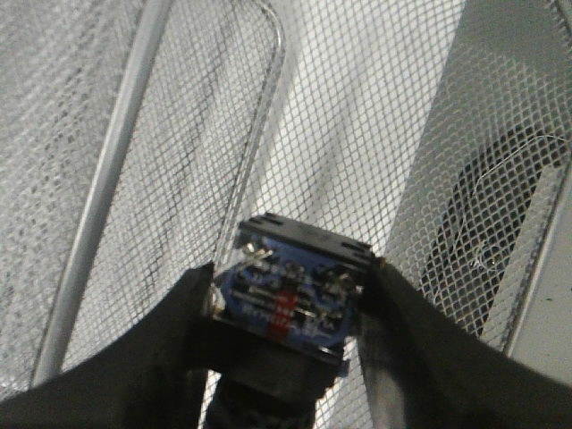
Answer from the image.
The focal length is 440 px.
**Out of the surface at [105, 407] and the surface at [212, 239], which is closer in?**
The surface at [105, 407]

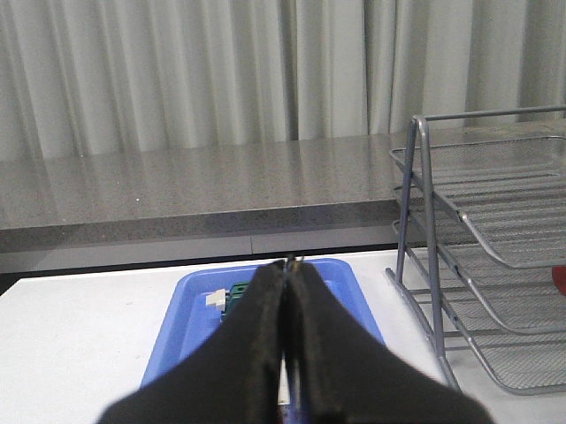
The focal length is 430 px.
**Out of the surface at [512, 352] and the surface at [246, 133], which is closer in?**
The surface at [512, 352]

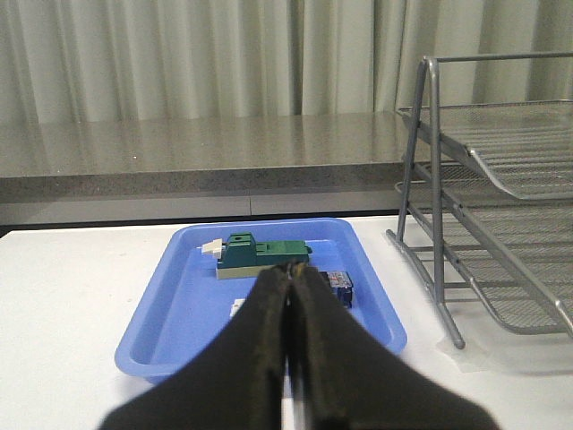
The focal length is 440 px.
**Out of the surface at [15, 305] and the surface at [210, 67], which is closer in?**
The surface at [15, 305]

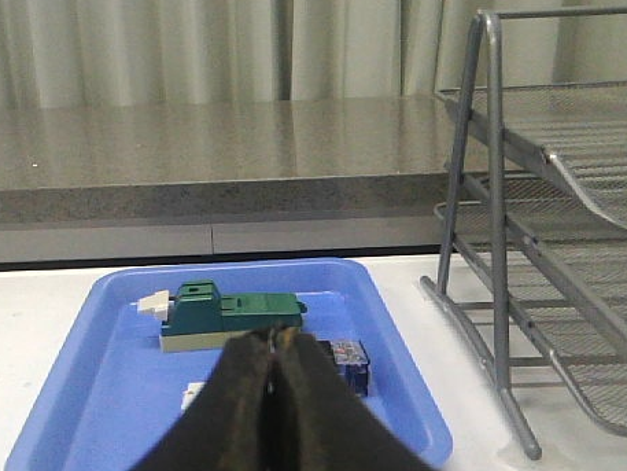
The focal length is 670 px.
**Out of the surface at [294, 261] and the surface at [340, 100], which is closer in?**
The surface at [294, 261]

